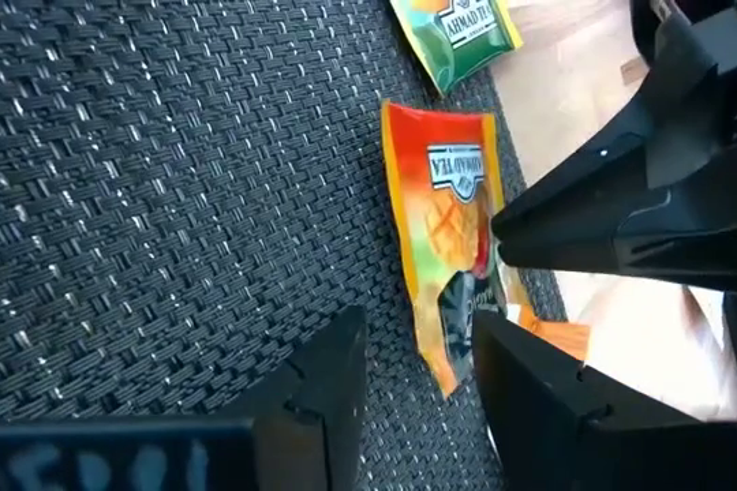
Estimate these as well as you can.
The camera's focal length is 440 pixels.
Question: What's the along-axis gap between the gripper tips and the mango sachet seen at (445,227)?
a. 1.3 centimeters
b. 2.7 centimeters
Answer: b. 2.7 centimeters

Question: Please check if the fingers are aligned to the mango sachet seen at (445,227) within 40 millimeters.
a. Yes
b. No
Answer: a. Yes

